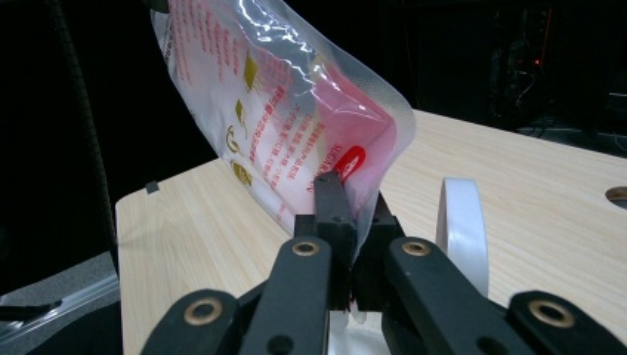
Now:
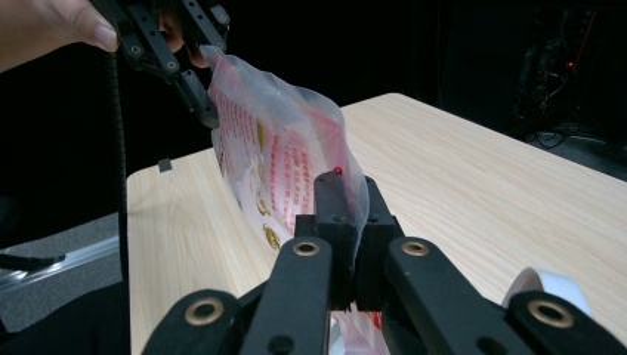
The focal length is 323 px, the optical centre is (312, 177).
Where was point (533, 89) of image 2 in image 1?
[506, 88]
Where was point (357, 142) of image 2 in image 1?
hidden
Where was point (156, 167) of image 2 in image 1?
[143, 191]
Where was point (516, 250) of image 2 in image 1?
[486, 221]
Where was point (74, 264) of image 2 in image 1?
[72, 307]
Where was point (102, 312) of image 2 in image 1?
[98, 333]
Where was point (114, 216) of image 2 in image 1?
[107, 255]
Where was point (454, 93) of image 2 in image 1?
[431, 100]
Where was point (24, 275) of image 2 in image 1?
[21, 325]
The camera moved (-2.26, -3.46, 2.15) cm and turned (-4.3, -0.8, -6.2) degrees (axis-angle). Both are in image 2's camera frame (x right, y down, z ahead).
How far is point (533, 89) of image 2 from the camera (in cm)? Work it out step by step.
Match in image 1: (506, 88)
Lens distortion: small
Without the rotation = (506, 88) rotated by (4.3, 0.8, 6.2) degrees = (527, 83)
Parallax in x = 527 - 533 = -6 px, too small to triangulate
Depth ~ 163.2 cm
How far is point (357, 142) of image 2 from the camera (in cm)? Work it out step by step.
Match in image 1: hidden, so can't triangulate
Depth ~ 57.6 cm
